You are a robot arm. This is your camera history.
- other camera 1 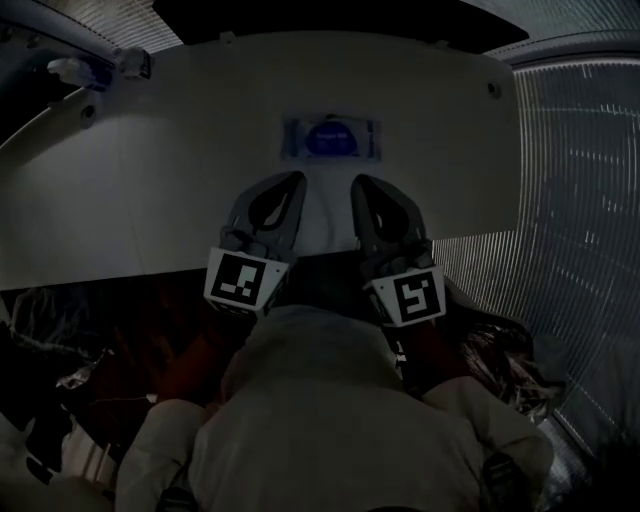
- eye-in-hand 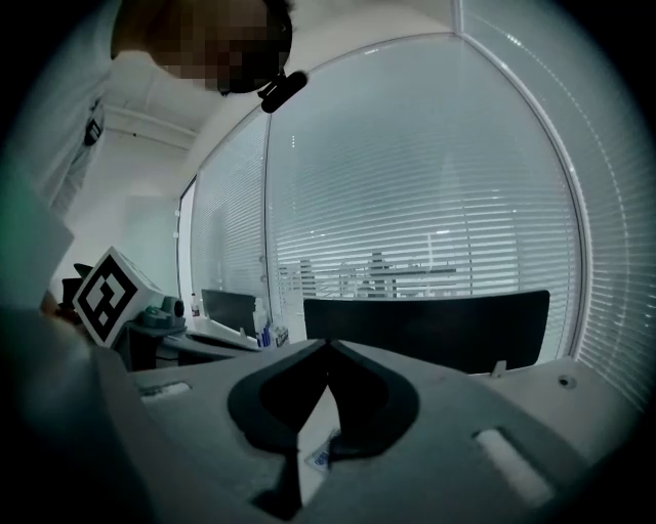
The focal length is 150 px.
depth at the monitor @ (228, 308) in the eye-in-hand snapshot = 0.78 meters
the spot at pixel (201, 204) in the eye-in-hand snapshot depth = 1.04 meters
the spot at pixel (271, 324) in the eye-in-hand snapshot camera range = 0.63 meters
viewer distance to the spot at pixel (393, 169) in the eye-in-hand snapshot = 0.39 meters
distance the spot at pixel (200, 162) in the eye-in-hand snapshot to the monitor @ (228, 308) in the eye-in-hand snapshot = 1.46 meters
